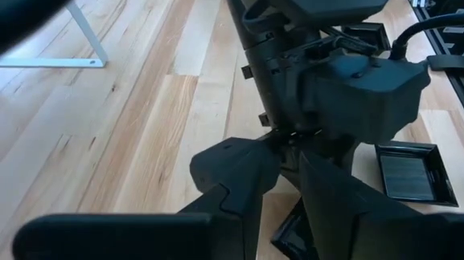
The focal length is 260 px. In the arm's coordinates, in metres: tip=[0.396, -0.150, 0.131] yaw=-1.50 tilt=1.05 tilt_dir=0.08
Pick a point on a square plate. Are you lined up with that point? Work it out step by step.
Square plate: at (410, 174)
Spot straight below the gripper: (275, 247)
Offset right in the image: about 0.132 m
Offset up in the image: about 0.064 m
Image right, in the arm's axes = (cos(yaw), sin(yaw)) = (cos(-1.50), sin(-1.50)) = (0.071, -0.997)
Image up, in the arm's axes = (-sin(yaw), cos(yaw)) = (0.997, 0.071)
Move = offset right * image right + offset up * image up = 0.132 * (0.071, -0.997) + 0.064 * (0.997, 0.071) = (0.073, -0.127) m
Goal = tip + move = (0.396, -0.150) + (0.073, -0.127) = (0.469, -0.277) m
Distance to move = sqrt(0.073^2 + (-0.127)^2) = 0.146 m
Lined up (within 0.02 m)? 0.146 >= 0.02, so no
